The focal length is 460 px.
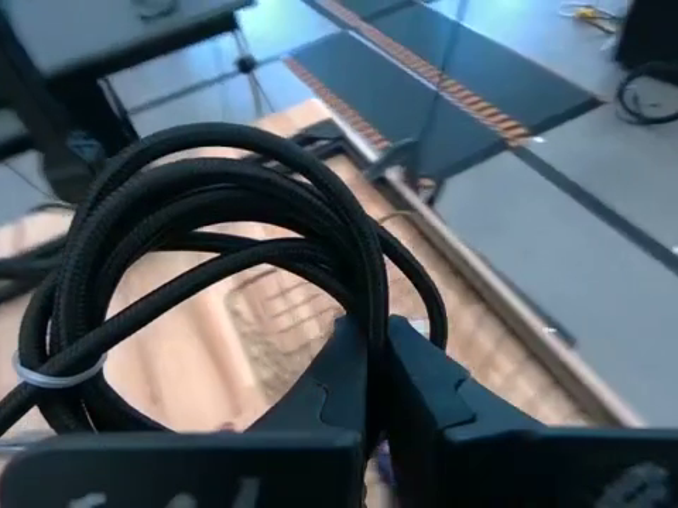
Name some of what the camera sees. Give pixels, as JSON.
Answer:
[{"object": "black braided cable", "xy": [222, 268]}]

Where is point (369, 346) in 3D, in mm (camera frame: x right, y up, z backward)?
(6, -18, -91)

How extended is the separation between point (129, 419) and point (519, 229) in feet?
5.751

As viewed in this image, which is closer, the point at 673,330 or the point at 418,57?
the point at 673,330

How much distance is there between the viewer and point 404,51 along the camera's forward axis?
8.606ft

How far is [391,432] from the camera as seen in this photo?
0.089 m

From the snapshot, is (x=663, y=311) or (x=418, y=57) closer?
(x=663, y=311)

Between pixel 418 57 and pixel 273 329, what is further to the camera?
pixel 418 57

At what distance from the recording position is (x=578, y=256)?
1596 millimetres

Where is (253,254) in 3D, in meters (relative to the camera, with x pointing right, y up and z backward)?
(-0.019, 0.000, -0.102)

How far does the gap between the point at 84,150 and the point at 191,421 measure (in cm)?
36.4

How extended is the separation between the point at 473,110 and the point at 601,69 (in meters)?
0.706

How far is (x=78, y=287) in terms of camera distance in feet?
0.295

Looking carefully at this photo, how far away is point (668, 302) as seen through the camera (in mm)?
1448

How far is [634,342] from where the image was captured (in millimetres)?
1374

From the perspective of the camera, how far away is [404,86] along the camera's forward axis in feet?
7.814

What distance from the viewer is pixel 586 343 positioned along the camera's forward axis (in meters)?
1.389

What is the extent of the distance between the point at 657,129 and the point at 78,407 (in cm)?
240.1
